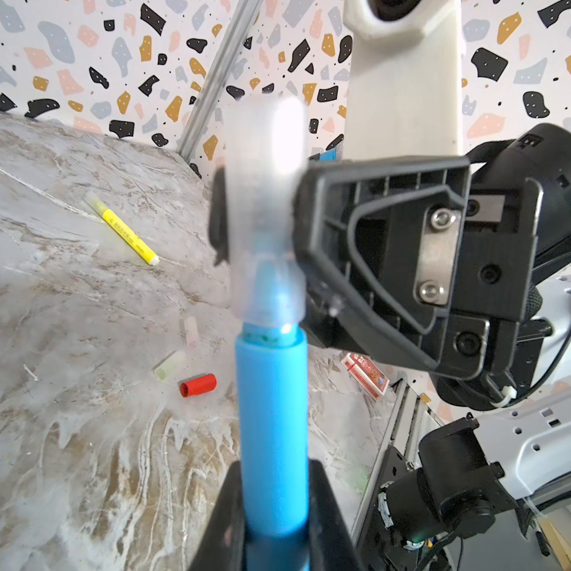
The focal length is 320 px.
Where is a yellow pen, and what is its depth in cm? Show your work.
Pixel: (113, 221)
Endpoints: (86, 193), (157, 264)
Size in pixels = sqrt((157 - 86)^2 + (264 - 193)^2) = 100 px
True size ≈ 14.1 cm
Depth = focal length * true size / size in pixels = 320 * 14.1 / 100 = 45.1 cm
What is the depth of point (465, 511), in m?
0.316
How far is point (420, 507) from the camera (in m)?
0.359
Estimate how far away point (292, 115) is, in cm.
5.3
